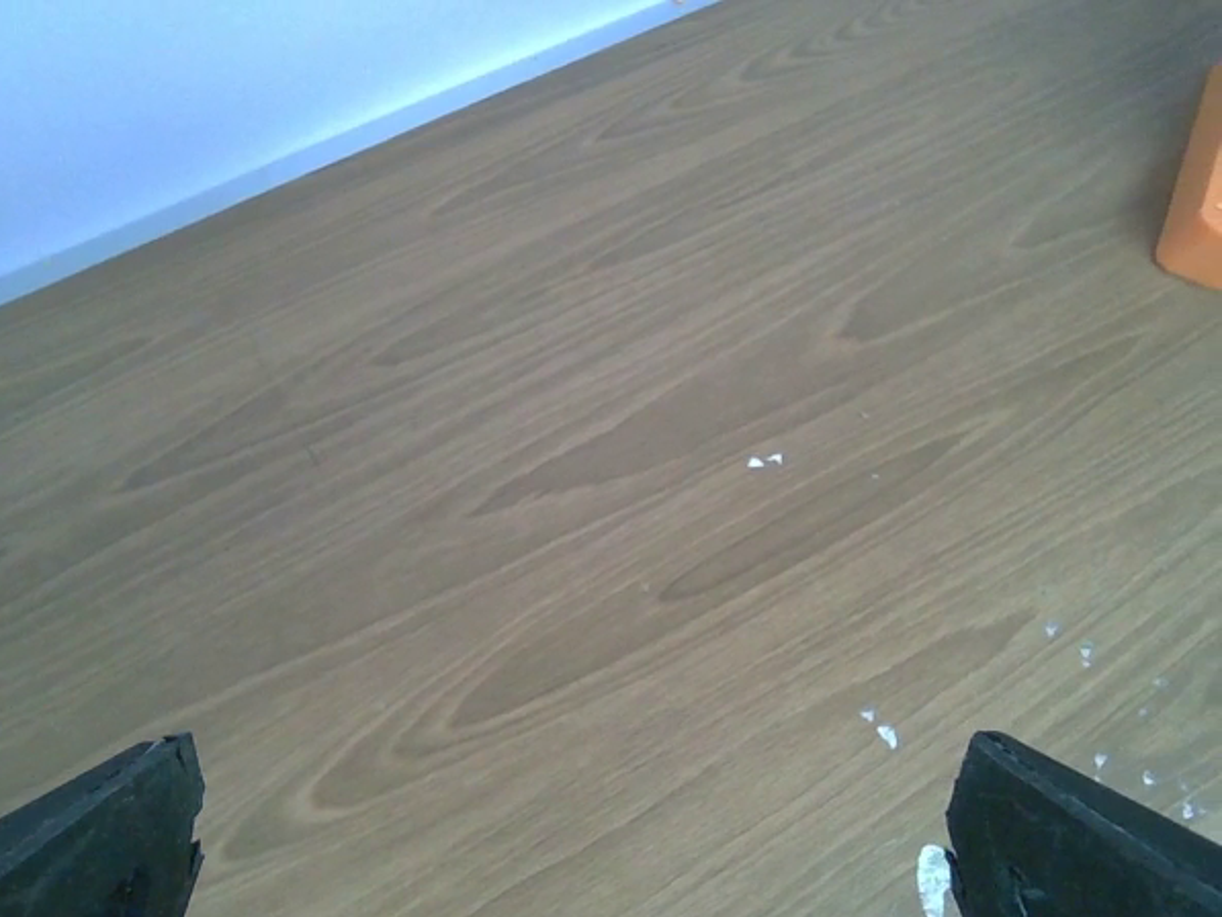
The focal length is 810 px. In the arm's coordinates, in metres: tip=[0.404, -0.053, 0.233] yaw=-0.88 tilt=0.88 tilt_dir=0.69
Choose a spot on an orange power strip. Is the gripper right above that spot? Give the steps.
Orange power strip: at (1184, 254)
Spot straight below the gripper: (576, 841)
Gap right in the picture ~ 0.298 m
Gap up in the picture ~ 0.256 m
Picture right, in the arm's axes = (cos(yaw), sin(yaw)) = (cos(-0.88), sin(-0.88)) = (0.637, -0.771)
Picture up, in the arm's axes = (-sin(yaw), cos(yaw)) = (0.771, 0.637)
Move = gap right * picture right + gap up * picture up = 0.298 * (0.637, -0.771) + 0.256 * (0.771, 0.637) = (0.387, -0.067) m
New position = tip + move = (0.404, -0.053) + (0.387, -0.067) = (0.791, -0.120) m
Length of the move = sqrt(0.387**2 + (-0.067)**2) = 0.393 m
Lined up (within 0.02 m)? 0.393 >= 0.02, so no
